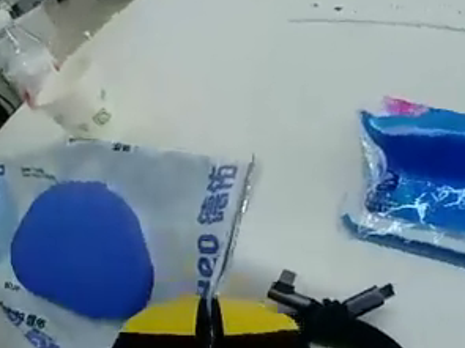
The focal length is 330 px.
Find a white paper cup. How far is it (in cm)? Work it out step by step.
Position in the image: (73, 98)
Opposite edges: (60, 124), (102, 82)
Size in the image = √((102 - 60)² + (124 - 82)²) = 59 px
Actual size ≈ 5.5 cm
Depth = focal length × actual size / size in the image = 330 × 5.5 / 59 = 30.8 cm
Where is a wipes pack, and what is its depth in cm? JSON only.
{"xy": [104, 229], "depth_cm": 16.6}
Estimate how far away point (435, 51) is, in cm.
24.4
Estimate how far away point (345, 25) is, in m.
0.320
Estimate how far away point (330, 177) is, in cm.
21.0
